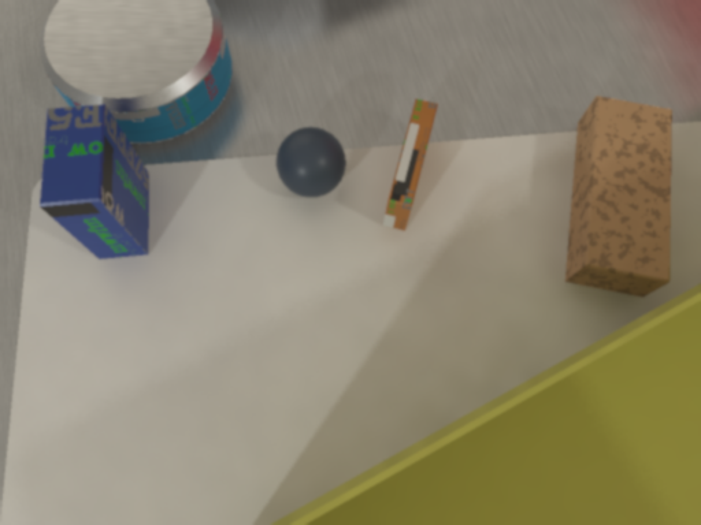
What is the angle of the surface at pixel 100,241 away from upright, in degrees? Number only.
0
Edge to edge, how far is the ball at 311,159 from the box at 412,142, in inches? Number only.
0.9
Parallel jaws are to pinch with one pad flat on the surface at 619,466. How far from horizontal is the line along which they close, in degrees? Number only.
90
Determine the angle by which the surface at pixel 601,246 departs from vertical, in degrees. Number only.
90
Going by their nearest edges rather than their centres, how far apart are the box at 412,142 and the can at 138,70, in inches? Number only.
3.7
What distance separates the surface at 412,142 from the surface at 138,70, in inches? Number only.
5.0
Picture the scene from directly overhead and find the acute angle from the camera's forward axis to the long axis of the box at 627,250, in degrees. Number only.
8
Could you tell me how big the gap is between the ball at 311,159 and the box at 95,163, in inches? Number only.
2.5
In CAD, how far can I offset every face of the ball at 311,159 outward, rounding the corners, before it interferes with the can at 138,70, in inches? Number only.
1.8
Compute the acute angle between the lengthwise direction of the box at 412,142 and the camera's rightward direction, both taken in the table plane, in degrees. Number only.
75
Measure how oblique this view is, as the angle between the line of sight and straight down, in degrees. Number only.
20
